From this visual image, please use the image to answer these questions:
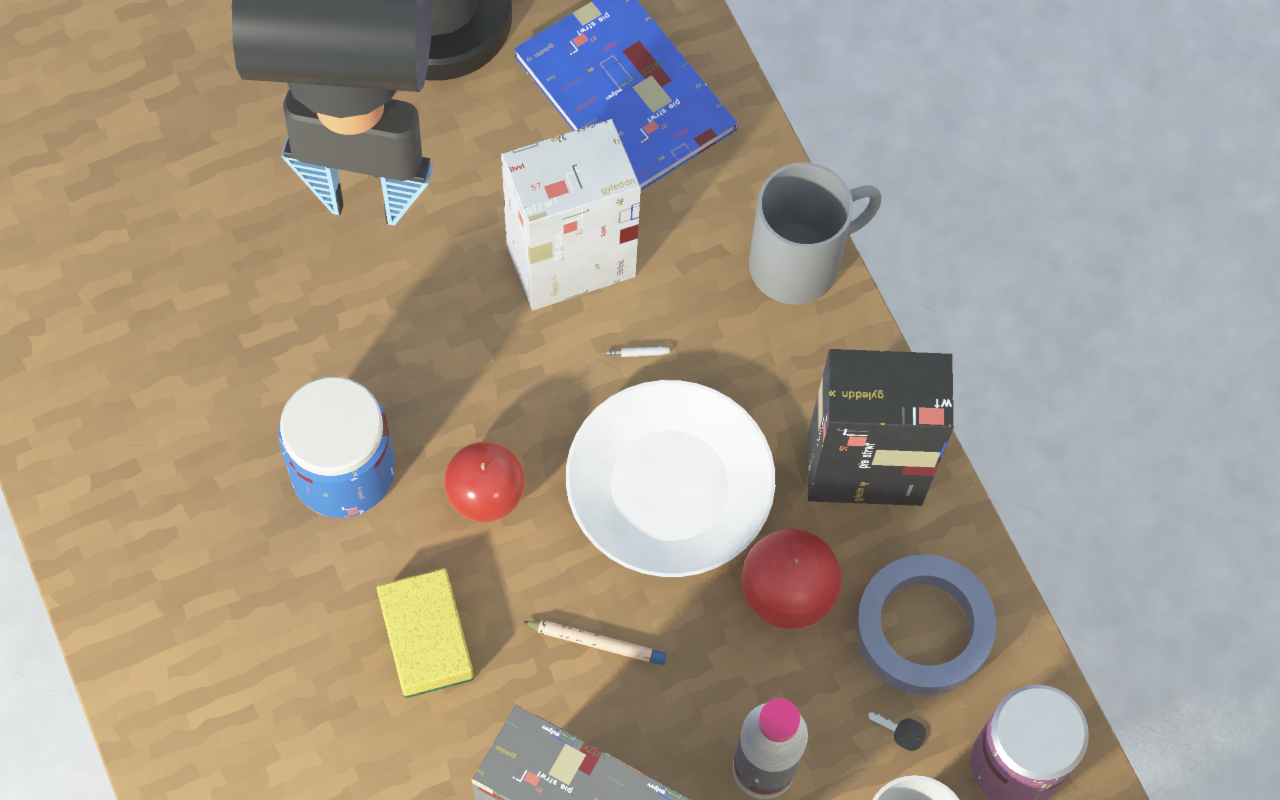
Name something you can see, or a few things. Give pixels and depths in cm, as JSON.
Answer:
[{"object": "box", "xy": [879, 426], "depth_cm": 182.0}]

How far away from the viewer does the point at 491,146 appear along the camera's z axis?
210.0 cm

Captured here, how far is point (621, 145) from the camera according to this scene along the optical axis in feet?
6.275

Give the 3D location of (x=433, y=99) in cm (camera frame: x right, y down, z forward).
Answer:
(-18.4, -26.7, 211.6)

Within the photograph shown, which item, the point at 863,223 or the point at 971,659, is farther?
the point at 863,223

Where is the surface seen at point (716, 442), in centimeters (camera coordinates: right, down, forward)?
(6.4, 3.6, 199.3)

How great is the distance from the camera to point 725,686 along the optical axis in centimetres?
192.1

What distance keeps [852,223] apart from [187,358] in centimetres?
57.8

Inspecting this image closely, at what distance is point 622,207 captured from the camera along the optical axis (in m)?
1.921

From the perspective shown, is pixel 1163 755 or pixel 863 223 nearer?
pixel 863 223

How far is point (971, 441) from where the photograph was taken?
8.988 ft

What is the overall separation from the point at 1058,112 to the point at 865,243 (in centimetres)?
30.2

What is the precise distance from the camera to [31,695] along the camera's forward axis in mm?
2598

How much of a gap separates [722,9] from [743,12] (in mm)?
800

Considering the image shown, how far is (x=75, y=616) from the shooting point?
1.928 m

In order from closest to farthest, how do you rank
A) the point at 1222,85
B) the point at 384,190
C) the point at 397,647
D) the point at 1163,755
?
the point at 384,190, the point at 397,647, the point at 1163,755, the point at 1222,85

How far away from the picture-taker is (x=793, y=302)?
2046 millimetres

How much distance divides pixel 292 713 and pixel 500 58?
24.48 inches
